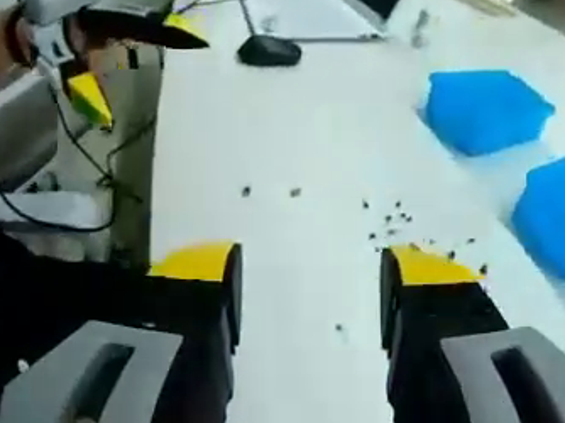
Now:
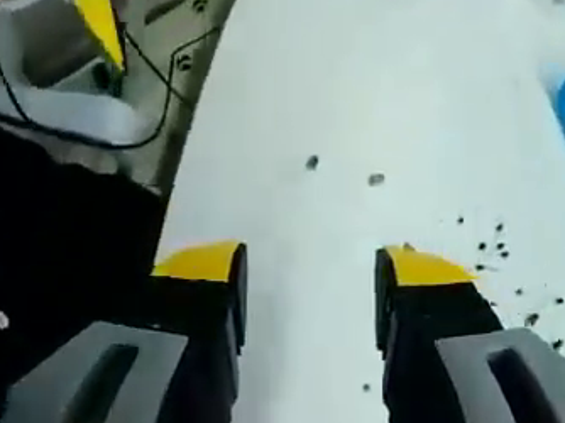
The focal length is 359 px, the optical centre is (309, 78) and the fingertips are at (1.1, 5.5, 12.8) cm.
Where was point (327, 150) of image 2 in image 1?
[256, 179]
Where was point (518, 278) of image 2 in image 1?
[425, 232]
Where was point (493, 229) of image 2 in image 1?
[393, 206]
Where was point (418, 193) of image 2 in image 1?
[332, 194]
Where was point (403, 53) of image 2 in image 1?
[295, 111]
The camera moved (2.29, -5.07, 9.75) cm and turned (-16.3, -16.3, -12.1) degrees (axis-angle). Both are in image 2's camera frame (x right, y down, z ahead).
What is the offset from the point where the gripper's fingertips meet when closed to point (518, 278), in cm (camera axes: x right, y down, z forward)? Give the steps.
Match in image 1: (425, 232)
Lens distortion: too large to triangulate
Estimated depth ≈ 18.7 cm
Right of the camera ≈ 14.4 cm
Down from the camera ≈ 13.7 cm
Offset = (right, down, depth) - fingertips = (14.4, 13.7, 18.7) - (1.1, 5.5, 12.8) = (13.3, 8.2, 5.9) cm
Between the fingers? no
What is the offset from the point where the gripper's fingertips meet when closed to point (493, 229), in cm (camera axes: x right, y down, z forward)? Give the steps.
Match in image 1: (393, 206)
Lens distortion: too large to triangulate
Estimated depth ≈ 21.3 cm
Right of the camera ≈ 13.0 cm
Down from the camera ≈ 10.6 cm
Offset = (right, down, depth) - fingertips = (13.0, 10.6, 21.3) - (1.1, 5.5, 12.8) = (11.9, 5.1, 8.5) cm
Between the fingers? no
